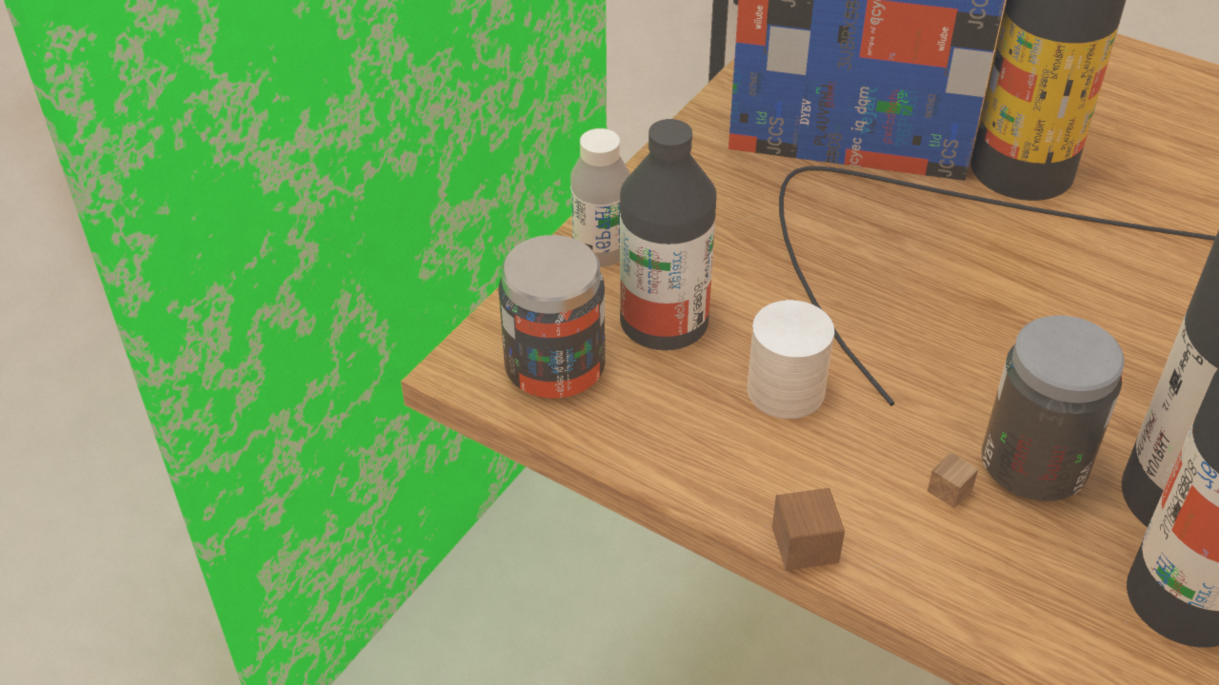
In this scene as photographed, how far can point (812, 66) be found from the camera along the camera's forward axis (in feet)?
3.853

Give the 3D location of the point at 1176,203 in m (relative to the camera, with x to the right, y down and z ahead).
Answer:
(0.475, -0.117, 1.200)

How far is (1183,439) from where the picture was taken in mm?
897

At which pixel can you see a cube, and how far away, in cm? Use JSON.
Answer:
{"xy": [808, 529], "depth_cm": 91.5}

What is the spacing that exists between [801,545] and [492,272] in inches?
35.83

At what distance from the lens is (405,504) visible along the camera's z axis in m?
1.802

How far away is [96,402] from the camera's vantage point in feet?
7.106

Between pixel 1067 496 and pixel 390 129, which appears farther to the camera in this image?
pixel 390 129

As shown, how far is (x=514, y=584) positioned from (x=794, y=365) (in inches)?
40.18

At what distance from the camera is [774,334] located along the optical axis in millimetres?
1000

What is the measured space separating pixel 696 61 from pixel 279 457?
154.0 cm

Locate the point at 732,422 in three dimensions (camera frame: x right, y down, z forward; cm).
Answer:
(8.9, 5.8, 102.7)

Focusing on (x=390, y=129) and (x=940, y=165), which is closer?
(x=940, y=165)

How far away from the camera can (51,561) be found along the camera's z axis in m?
1.958

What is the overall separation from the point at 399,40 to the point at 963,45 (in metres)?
0.565

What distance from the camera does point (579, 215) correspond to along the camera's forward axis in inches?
43.97

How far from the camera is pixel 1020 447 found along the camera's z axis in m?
0.944
